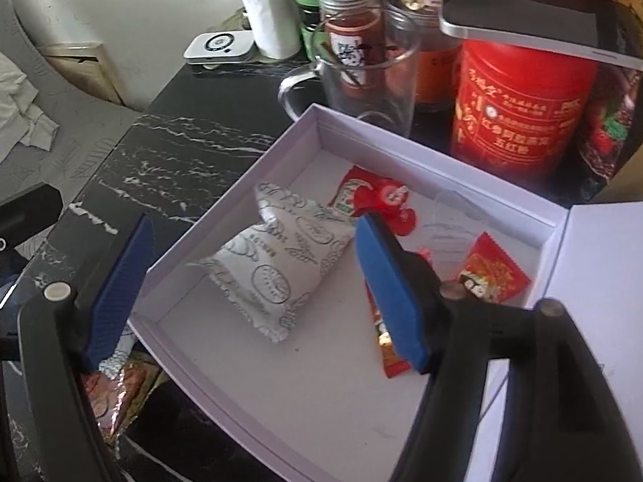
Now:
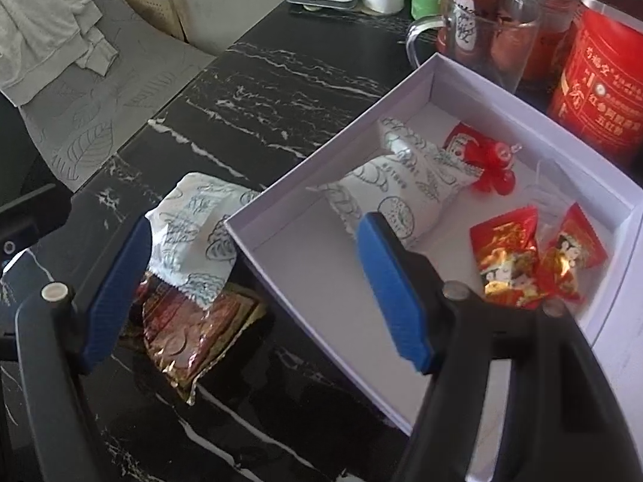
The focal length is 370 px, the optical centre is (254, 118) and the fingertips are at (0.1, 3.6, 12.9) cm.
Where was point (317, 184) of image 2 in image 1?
[197, 259]
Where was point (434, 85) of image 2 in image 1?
[321, 133]
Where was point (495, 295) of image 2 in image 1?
[388, 358]
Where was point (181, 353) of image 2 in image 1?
[104, 415]
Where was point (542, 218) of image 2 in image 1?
[439, 260]
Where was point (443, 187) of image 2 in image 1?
[317, 248]
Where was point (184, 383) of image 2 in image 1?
[109, 441]
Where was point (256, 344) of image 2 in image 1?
[164, 404]
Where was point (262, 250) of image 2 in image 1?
[161, 323]
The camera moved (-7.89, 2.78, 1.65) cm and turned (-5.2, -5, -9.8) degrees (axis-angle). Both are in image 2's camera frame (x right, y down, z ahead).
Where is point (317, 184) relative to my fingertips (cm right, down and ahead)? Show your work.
Match in image 1: (197, 259)
Lens distortion: small
With the camera's turn undone = (197, 259) rotated by (5.2, 5, 9.8) degrees = (211, 212)
Parallax in x = 211 − 317 = -106 px
Pixels from centre = 211 − 254 = -43 px
Depth = (focal length × move right − pixels from centre × move ahead) ÷ parallax = (370 × (-7.89) − (-43) × 1.65) ÷ (-106) = (-2919.3 − (-70.95)) ÷ (-106) = -2848.35 ÷ (-106) = 26.9 cm
Right of the camera ≈ 4.7 cm
Down from the camera ≈ 4.9 cm
From the fingertips = (right, down, depth) − fingertips = (4.7, 4.9, 26.9) − (0.1, 3.6, 12.9) = (4.6, 1.3, 14.0) cm
Between the fingers? no
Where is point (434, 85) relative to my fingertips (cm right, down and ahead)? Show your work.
Match in image 1: (321, 133)
Lens distortion: too large to triangulate
Depth ≈ 31.7 cm
Right of the camera ≈ 16.9 cm
Down from the camera ≈ -3.2 cm
From the fingertips = (right, down, depth) − fingertips = (16.9, -3.2, 31.7) − (0.1, 3.6, 12.9) = (16.8, -6.8, 18.8) cm
Between the fingers? no
